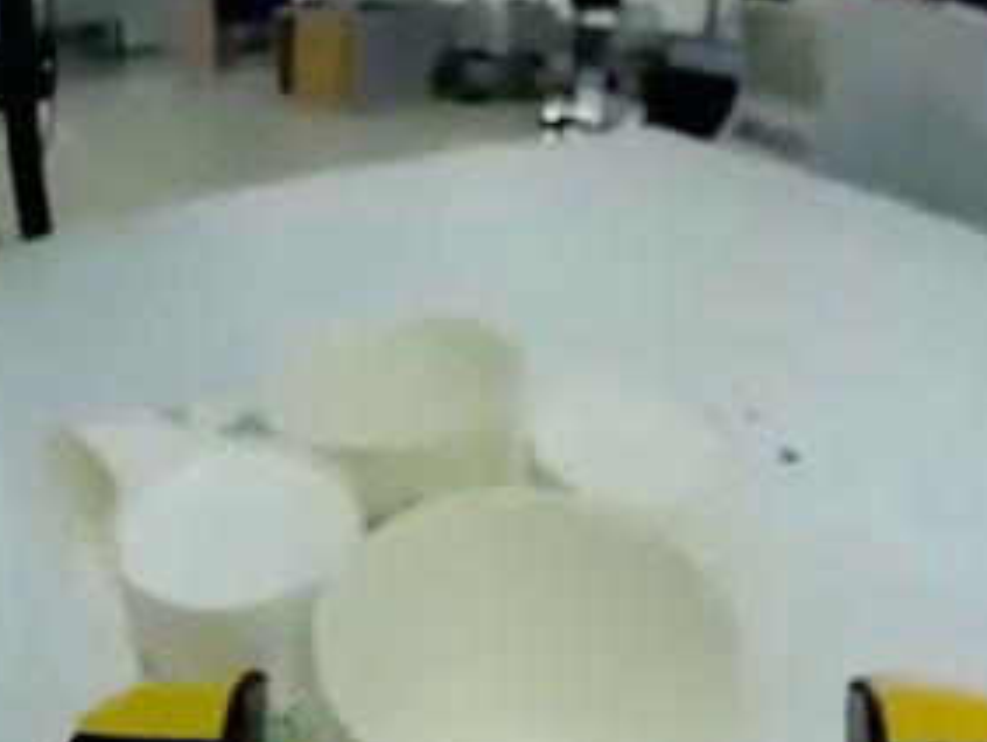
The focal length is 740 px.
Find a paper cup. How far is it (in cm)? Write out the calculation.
Location: (411, 407)
Edge pixels: (291, 442), (521, 397)
Apparent span = √((521 - 291)² + (442 - 397)²) = 234 px
Actual span ≈ 5.6 cm
Depth = focal length × actual span / apparent span = 740 × 5.6 / 234 = 17.7 cm
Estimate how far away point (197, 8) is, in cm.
512.7
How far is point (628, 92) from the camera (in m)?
4.931
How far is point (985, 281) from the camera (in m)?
0.587
